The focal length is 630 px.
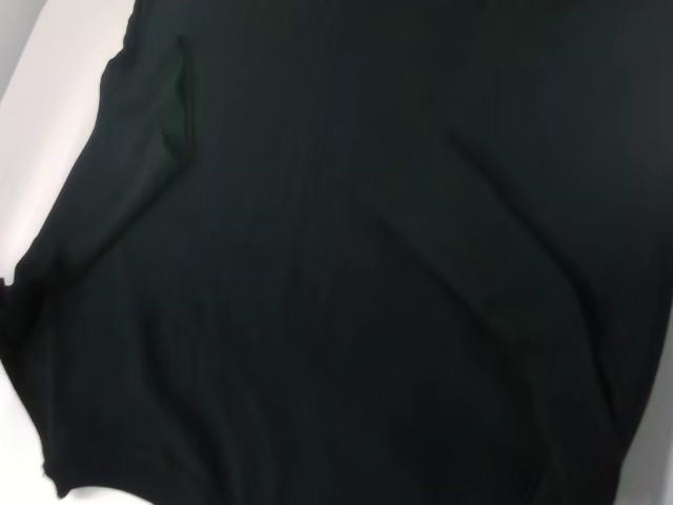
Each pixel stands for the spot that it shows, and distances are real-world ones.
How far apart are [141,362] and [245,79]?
190 mm

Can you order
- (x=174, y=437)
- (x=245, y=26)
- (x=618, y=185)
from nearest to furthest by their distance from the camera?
1. (x=618, y=185)
2. (x=174, y=437)
3. (x=245, y=26)

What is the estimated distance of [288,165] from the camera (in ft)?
1.173

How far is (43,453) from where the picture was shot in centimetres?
41.9

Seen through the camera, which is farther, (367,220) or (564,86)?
(367,220)

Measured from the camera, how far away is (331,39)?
1.220ft

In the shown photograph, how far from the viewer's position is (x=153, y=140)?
460mm

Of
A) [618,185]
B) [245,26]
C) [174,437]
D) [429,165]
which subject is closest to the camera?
[618,185]

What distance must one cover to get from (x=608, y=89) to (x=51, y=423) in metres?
0.388

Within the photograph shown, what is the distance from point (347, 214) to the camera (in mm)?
315

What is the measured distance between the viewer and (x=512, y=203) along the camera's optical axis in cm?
26.1

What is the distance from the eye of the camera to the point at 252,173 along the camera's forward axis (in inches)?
14.88

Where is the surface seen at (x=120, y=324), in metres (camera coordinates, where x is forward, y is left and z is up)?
(0.416, 0.144, -0.046)

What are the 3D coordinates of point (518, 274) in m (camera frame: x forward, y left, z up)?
(0.249, -0.069, -0.008)

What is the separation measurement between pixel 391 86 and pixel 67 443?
11.77 inches

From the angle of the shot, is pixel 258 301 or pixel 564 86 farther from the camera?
pixel 258 301

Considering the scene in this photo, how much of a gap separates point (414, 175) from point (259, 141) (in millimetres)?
125

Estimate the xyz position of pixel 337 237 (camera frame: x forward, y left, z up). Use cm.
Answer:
(31.5, 0.3, 0.8)

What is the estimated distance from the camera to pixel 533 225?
0.253 m

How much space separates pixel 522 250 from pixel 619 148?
52 mm

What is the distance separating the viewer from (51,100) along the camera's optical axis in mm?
631

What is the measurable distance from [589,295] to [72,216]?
0.399 meters

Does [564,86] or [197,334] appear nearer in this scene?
[564,86]
